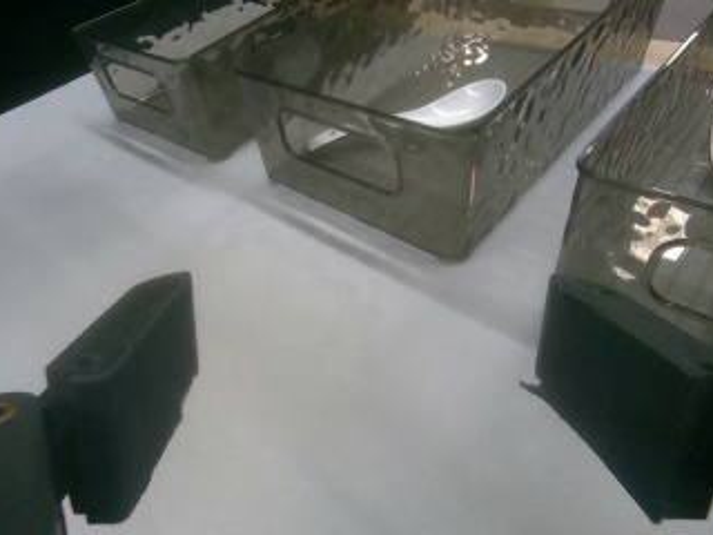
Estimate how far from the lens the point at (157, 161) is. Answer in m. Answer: Maybe 0.357 m.
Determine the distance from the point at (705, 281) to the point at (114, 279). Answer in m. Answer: It comes to 0.300 m.
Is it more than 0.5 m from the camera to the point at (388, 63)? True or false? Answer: False.
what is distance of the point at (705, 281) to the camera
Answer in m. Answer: Maybe 0.228 m.
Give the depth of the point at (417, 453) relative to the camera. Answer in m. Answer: The point at (417, 453) sits about 0.188 m away.
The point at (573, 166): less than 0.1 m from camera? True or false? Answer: False.
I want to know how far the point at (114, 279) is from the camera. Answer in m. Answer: It's roughly 0.272 m from the lens.
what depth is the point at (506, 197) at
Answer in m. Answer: Somewhere near 0.262 m.
